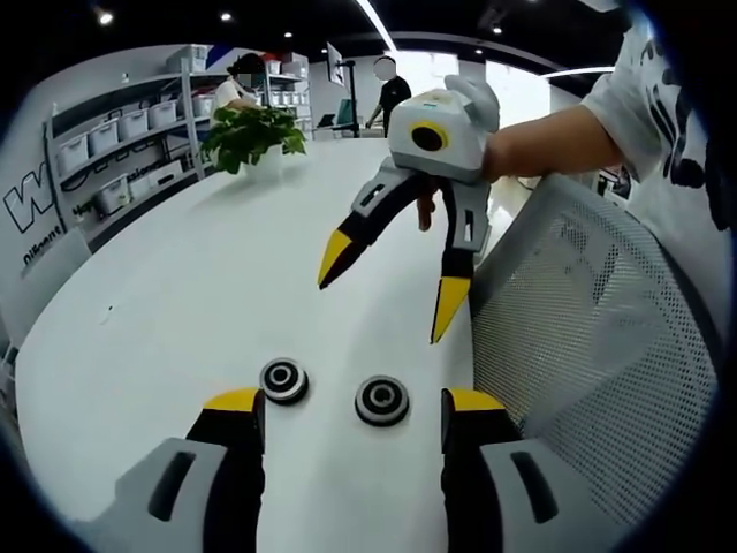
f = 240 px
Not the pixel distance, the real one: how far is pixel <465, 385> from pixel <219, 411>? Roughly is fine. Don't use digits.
eight inches
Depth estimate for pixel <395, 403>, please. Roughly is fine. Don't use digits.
seven inches
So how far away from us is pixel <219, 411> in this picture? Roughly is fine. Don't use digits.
three inches
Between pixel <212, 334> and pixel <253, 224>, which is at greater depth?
pixel <253, 224>
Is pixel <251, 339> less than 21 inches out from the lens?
yes
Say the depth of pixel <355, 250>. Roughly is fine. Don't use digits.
eight inches
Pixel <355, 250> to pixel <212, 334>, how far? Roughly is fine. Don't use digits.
eight inches
